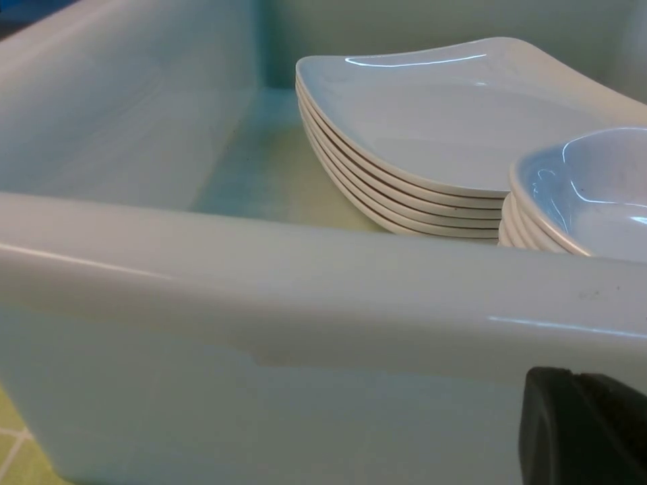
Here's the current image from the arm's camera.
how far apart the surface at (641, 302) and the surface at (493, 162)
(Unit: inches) roughly 11.3 inches
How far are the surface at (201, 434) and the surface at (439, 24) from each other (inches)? roughly 18.0 inches
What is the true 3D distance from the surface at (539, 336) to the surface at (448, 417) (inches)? roughly 2.1 inches
